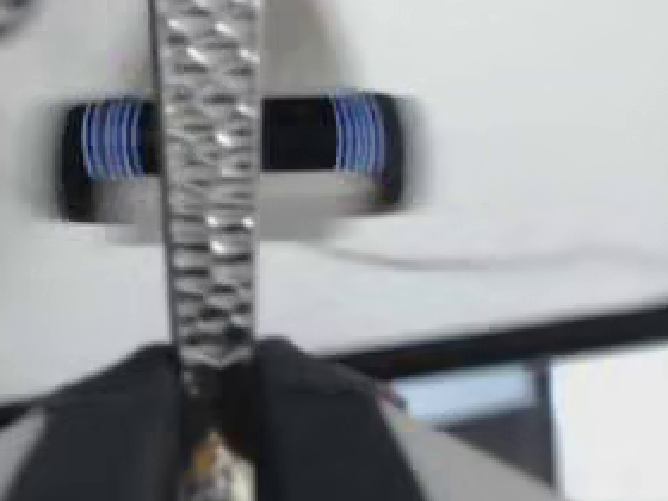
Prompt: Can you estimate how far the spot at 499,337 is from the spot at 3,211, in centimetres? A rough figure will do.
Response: 31 centimetres

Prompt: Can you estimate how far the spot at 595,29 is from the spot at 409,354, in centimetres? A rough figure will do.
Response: 22 centimetres

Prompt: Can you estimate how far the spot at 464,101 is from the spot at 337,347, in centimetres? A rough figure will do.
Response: 17 centimetres

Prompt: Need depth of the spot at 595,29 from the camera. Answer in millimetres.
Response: 916 millimetres

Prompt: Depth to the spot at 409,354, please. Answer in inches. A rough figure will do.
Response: 36 inches

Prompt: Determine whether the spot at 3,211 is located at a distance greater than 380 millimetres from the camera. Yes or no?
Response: yes

